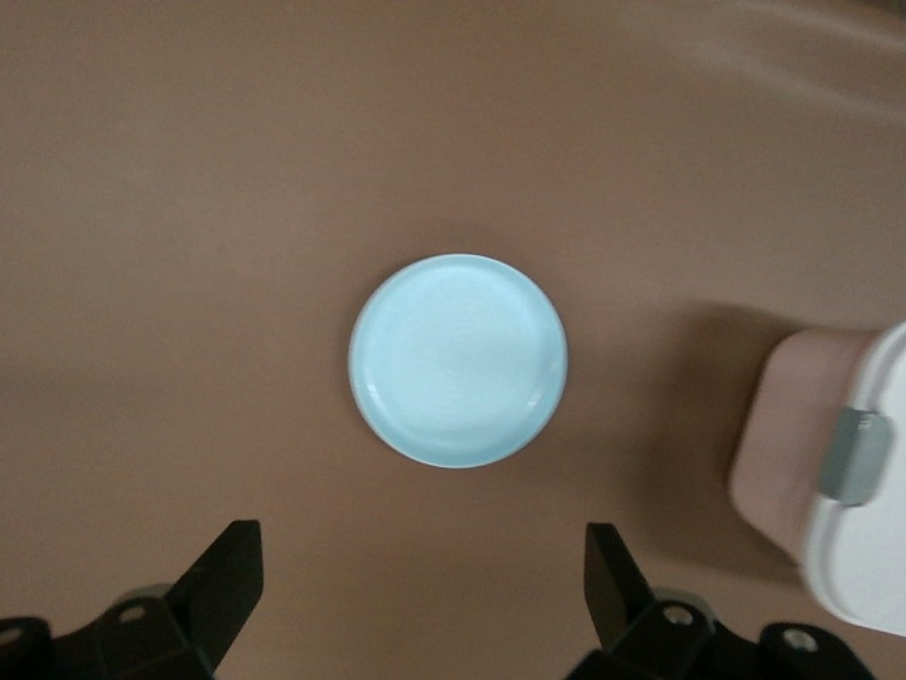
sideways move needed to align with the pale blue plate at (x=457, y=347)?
1 centimetre to the right

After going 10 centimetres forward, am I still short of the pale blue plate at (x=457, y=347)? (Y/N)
Y

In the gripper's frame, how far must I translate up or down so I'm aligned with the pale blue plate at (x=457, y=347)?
up by 3.2 centimetres

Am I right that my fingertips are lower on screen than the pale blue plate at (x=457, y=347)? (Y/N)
Y

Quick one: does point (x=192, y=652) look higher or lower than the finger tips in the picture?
lower

